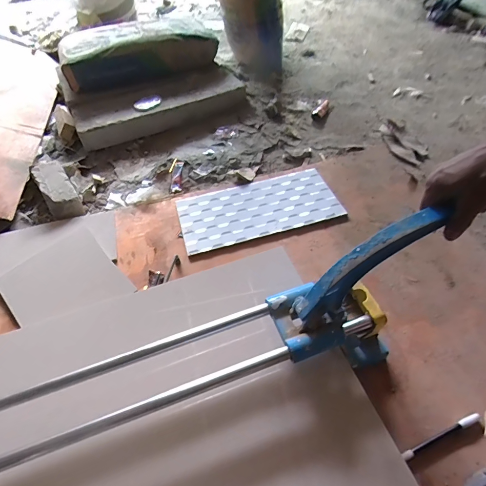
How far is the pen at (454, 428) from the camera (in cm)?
47.6
